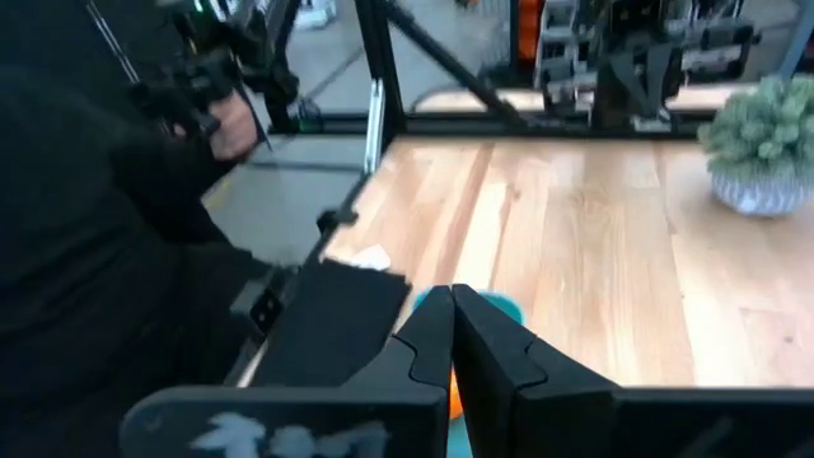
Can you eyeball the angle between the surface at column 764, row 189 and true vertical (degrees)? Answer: 10
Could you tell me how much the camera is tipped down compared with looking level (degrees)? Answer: 41
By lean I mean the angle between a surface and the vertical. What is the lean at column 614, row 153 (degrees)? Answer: 90
